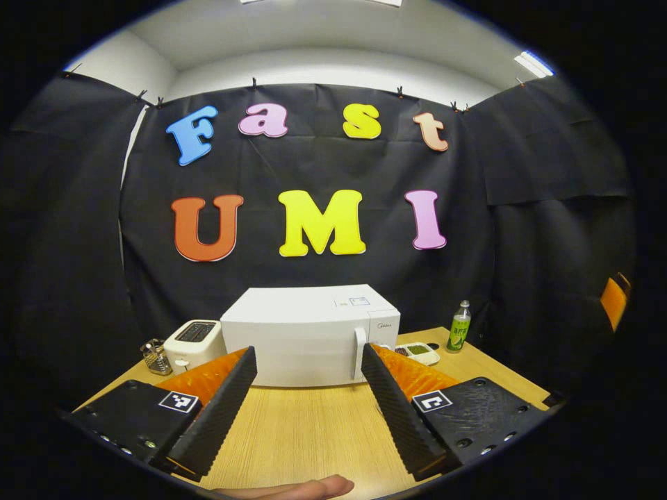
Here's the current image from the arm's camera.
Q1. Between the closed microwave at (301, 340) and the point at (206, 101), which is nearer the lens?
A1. The closed microwave at (301, 340) is closer to the camera.

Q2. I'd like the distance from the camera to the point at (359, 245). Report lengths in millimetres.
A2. 888 mm from the camera.

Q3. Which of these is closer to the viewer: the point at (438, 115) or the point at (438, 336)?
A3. That's the point at (438, 336).

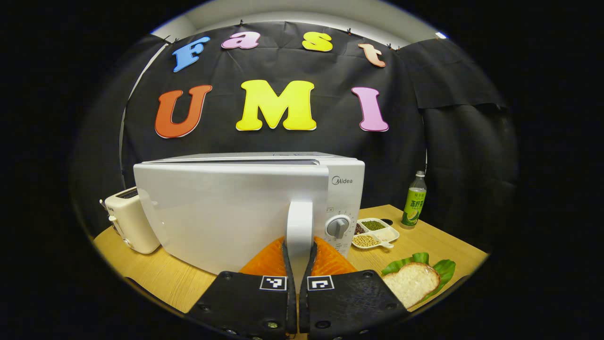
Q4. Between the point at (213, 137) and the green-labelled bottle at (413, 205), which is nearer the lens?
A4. The green-labelled bottle at (413, 205) is closer to the camera.

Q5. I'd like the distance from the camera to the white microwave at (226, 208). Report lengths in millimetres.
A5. 139 mm from the camera.

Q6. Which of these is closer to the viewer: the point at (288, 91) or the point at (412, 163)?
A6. That's the point at (288, 91).

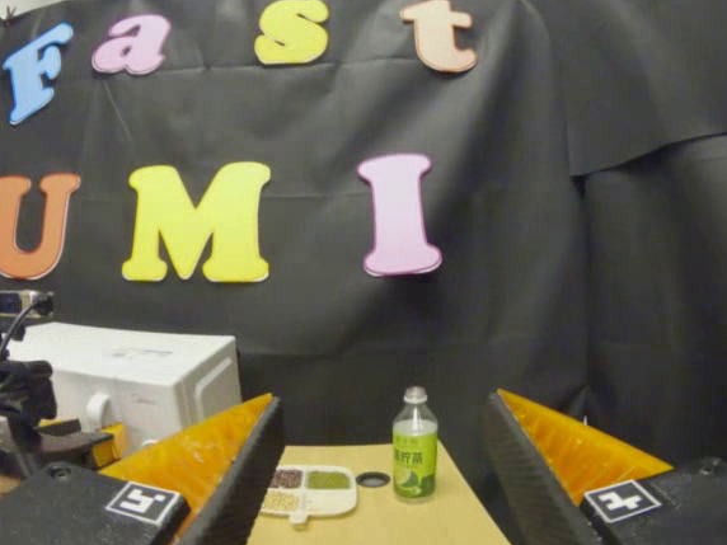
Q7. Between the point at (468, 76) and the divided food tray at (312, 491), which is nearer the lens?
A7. The divided food tray at (312, 491) is closer to the camera.

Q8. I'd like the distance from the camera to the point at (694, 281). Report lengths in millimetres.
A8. 497 mm from the camera.

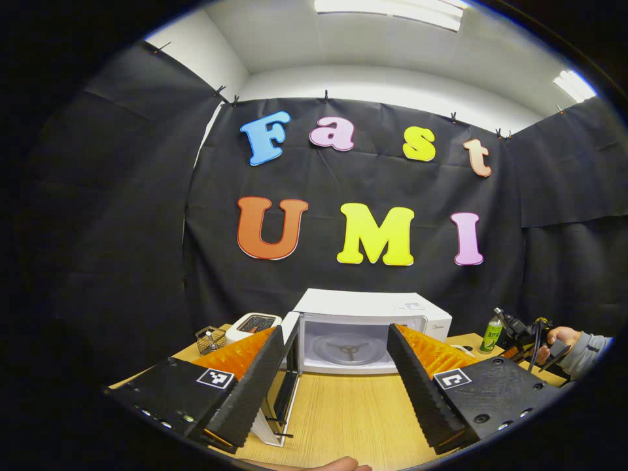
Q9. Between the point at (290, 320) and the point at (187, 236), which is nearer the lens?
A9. The point at (290, 320) is closer to the camera.

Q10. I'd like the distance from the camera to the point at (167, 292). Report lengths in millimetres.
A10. 709 mm from the camera.

